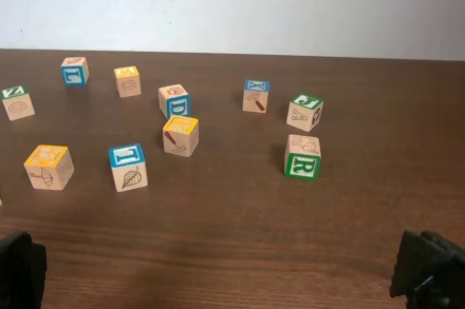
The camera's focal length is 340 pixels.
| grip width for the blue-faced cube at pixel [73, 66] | 3.7 cm |
